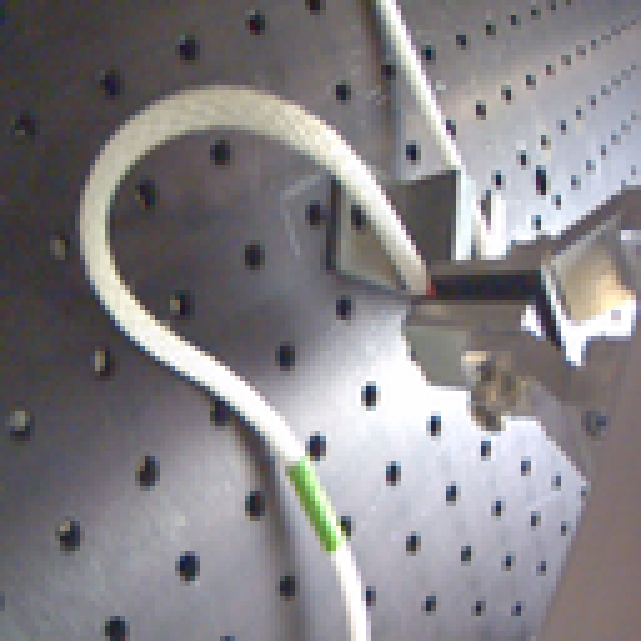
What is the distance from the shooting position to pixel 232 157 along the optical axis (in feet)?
0.48

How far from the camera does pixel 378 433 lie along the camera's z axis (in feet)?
0.58

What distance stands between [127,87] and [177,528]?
0.09 metres

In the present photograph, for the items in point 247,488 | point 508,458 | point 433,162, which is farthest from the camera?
point 508,458

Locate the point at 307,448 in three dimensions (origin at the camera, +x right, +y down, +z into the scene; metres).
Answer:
(-0.003, 0.032, 0.169)

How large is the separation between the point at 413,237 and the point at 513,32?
0.397 feet

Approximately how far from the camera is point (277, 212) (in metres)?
0.16

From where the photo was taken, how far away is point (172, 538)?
0.14 meters

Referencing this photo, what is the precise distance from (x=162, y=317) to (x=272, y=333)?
3.4 centimetres

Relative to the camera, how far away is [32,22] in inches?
4.50

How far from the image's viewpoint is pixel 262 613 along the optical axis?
0.15 meters

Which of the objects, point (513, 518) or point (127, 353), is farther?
point (513, 518)

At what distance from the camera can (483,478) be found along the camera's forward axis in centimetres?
21.2

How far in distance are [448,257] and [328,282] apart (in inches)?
1.52

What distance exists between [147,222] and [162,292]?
0.01 meters

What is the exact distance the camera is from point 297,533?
0.522ft

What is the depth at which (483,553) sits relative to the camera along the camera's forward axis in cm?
21.3

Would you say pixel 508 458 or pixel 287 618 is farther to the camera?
pixel 508 458

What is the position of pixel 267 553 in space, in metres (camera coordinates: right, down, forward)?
(-0.015, 0.053, 0.153)

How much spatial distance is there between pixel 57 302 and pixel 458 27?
17.8 cm

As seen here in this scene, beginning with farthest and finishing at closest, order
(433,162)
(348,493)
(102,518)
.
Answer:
(433,162) > (348,493) > (102,518)

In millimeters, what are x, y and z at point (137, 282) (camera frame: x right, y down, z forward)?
(-46, -7, 132)
